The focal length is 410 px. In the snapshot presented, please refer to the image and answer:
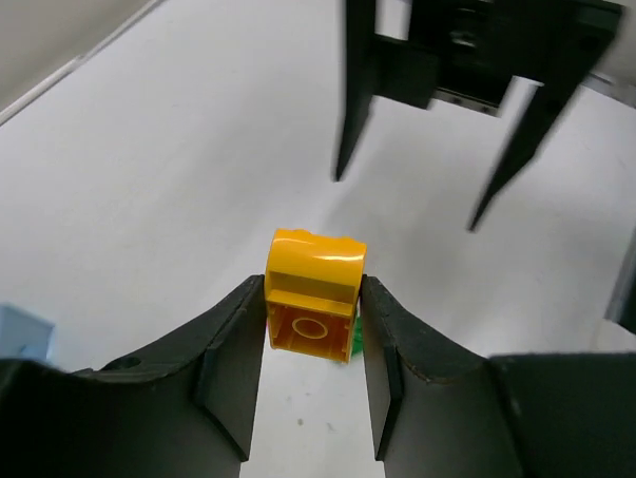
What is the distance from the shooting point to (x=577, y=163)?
507 mm

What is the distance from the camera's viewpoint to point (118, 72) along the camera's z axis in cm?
54.5

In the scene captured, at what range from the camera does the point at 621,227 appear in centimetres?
46.9

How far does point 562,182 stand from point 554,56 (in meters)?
0.35

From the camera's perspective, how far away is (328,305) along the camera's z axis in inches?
5.25

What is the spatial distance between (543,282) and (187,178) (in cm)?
41.3

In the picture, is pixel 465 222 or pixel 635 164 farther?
pixel 635 164

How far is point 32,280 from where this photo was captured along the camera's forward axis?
1.383ft

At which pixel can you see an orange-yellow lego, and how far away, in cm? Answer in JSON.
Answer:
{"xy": [315, 261], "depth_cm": 13.0}

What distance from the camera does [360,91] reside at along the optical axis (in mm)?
245

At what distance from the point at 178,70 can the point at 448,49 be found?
16.42 inches

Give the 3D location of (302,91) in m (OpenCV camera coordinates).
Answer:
(-0.020, -0.193, 0.541)

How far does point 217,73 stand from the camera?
0.55m

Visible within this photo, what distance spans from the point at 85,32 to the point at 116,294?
1.267ft

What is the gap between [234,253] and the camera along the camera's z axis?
0.44 m

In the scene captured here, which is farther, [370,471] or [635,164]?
[635,164]

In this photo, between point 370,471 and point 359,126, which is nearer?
point 359,126

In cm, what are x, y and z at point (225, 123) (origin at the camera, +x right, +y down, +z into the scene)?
(-11.5, -14.2, 51.3)
